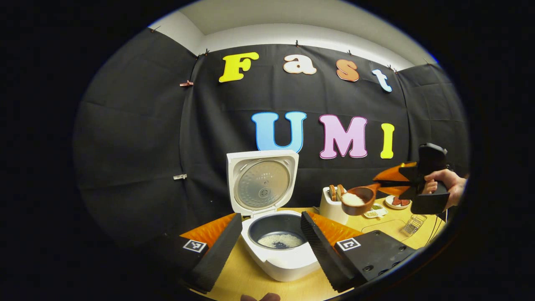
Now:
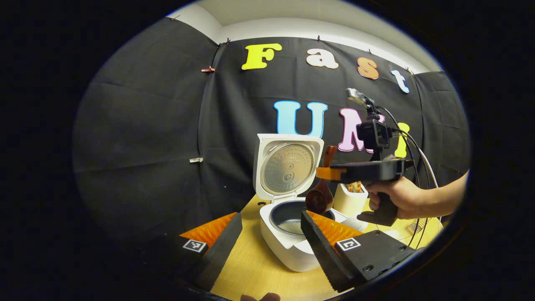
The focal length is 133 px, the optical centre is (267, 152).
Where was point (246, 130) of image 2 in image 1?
[226, 145]
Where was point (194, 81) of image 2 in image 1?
[172, 97]
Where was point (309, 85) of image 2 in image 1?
[287, 93]
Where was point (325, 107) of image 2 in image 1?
[304, 116]
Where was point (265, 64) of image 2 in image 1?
[242, 75]
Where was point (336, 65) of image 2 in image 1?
[314, 70]
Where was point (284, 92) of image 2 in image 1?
[262, 103]
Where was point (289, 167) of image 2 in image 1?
[264, 183]
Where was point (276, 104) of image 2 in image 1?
[254, 117]
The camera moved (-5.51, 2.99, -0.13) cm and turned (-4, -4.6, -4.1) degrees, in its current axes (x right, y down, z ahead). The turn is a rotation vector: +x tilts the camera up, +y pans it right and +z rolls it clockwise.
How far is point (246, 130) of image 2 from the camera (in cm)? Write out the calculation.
In image 1: (226, 145)
Lens distortion: small
With the camera's turn undone = (226, 145) rotated by (4, 4.6, 4.1) degrees = (238, 133)
Shift in x = 238 − 246 = -8 px, too small to triangulate
Depth by eye ≈ 81.8 cm
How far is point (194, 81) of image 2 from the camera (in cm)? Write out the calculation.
In image 1: (172, 97)
Lens distortion: too large to triangulate
Depth by eye ≈ 67.5 cm
